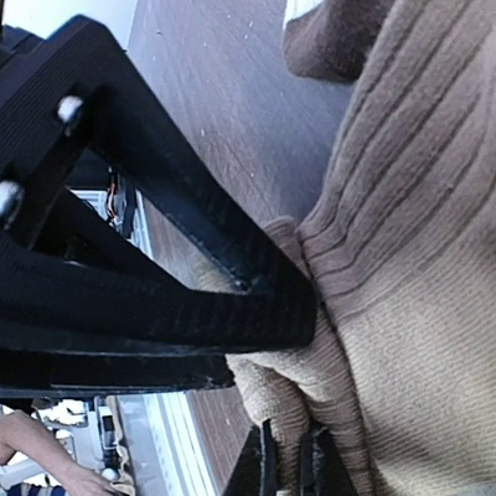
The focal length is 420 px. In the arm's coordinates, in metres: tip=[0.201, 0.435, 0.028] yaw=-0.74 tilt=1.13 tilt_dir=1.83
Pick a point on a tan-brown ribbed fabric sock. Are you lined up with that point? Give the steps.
Tan-brown ribbed fabric sock: at (485, 243)
Going straight down, the gripper lands at: (335, 428)
Error right in the image ≈ 0.046 m
Error up in the image ≈ 0.046 m
Image right, in the arm's axes = (cos(yaw), sin(yaw)) = (cos(-0.74), sin(-0.74)) = (0.738, -0.674)
Image up, in the arm's axes = (-sin(yaw), cos(yaw)) = (0.674, 0.738)
Move = error right × image right + error up × image up = 0.046 × (0.738, -0.674) + 0.046 × (0.674, 0.738) = (0.065, 0.003) m
Target = tip + move = (0.201, 0.435) + (0.065, 0.003) = (0.266, 0.438) m
Length of the move = √(0.065² + 0.003²) = 0.065 m
Lined up (within 0.02 m)? 0.065 ≥ 0.02, so no
